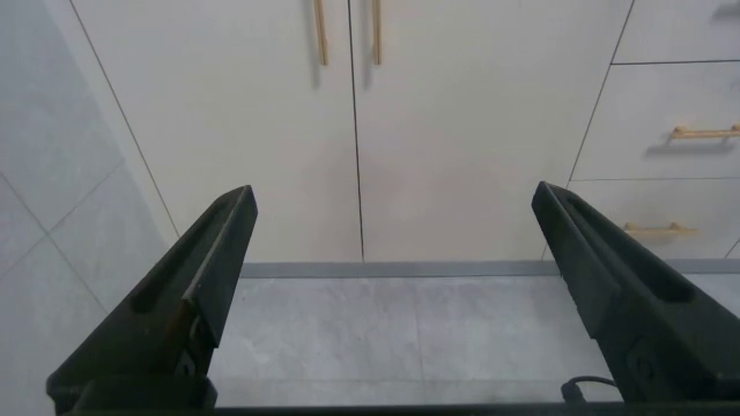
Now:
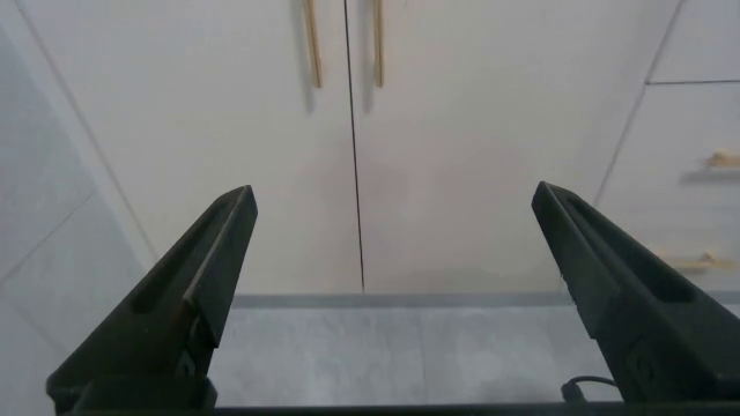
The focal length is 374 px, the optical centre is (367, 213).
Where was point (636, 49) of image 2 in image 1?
[600, 32]
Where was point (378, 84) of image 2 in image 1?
[376, 63]
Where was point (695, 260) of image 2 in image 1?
[663, 229]
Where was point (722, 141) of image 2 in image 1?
[681, 117]
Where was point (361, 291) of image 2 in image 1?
[361, 260]
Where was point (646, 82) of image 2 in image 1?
[611, 63]
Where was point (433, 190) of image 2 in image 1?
[425, 161]
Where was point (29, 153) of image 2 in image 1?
[70, 121]
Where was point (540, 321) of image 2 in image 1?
[525, 290]
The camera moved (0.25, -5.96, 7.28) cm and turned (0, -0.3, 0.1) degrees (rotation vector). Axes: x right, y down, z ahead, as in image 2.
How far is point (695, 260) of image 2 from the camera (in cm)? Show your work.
Match in image 1: (663, 229)
Lens distortion: too large to triangulate
Estimated depth ≈ 76.4 cm
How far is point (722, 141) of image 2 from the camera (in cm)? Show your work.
Match in image 1: (681, 117)
Lens distortion: too large to triangulate
Estimated depth ≈ 58.7 cm
